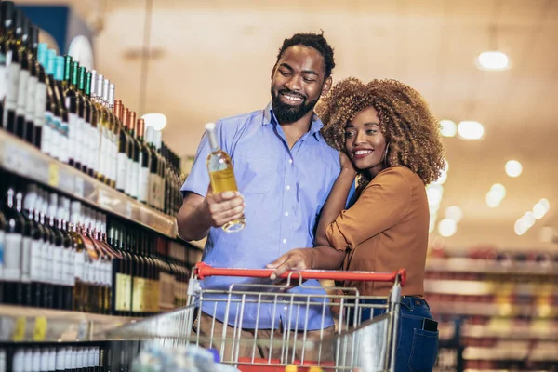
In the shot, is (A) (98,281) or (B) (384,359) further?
(A) (98,281)

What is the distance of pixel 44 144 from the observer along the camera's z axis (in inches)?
104

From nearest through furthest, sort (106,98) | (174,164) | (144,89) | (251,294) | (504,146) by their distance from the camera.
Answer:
(251,294) < (106,98) < (174,164) < (144,89) < (504,146)

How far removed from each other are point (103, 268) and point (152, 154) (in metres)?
0.95

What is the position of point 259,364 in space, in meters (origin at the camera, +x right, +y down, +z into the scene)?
(-0.06, 0.56, 2.59)

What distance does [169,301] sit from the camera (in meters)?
4.77

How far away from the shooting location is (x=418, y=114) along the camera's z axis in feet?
10.8

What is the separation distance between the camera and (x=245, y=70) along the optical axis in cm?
1173

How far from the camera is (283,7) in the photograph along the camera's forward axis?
959 cm

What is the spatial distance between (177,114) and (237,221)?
39.4 ft

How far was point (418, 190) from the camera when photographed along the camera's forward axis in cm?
310

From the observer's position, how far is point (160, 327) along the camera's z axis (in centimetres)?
234

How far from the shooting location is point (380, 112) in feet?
10.5

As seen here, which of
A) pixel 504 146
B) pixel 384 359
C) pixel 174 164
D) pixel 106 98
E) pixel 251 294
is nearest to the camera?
pixel 384 359

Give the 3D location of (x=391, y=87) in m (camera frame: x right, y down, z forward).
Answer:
(0.45, -0.39, 3.30)

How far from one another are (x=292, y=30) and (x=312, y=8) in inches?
30.2

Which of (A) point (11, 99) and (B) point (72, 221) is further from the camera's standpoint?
(B) point (72, 221)

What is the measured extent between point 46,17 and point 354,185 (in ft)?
22.6

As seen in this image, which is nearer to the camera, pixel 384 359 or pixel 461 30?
pixel 384 359

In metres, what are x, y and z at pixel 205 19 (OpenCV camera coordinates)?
(-0.90, -2.01, 9.93)

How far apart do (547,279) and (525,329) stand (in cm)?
104

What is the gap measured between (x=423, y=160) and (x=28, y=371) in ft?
5.44

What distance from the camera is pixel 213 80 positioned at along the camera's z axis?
1230 centimetres
